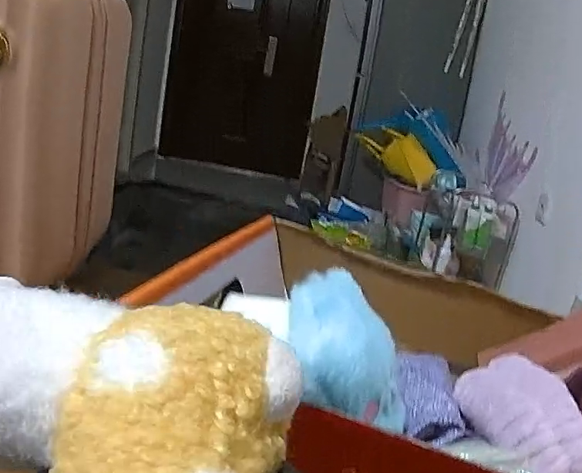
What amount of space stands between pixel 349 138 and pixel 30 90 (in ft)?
8.702

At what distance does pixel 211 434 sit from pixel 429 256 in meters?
1.991

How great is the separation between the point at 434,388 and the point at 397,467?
0.100 meters

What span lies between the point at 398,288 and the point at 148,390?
1.082 ft

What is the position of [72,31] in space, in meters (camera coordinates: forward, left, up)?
(0.304, 0.120, 0.123)

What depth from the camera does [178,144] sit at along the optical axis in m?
4.743

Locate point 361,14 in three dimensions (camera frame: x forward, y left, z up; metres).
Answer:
(4.370, -0.616, 1.772)

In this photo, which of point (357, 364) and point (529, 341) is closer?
point (357, 364)

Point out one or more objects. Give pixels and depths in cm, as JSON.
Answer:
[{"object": "plush toy", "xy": [141, 433], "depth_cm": 10.8}]

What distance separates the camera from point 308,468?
0.715 ft

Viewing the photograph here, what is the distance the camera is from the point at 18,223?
1.036 feet

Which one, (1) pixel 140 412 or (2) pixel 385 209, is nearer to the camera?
(1) pixel 140 412

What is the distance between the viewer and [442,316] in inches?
16.53

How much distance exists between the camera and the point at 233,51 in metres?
4.491

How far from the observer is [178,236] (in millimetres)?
1159

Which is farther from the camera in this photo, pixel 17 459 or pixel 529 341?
pixel 529 341

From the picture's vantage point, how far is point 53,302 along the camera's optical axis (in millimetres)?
141

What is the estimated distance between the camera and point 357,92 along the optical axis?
2.833 m
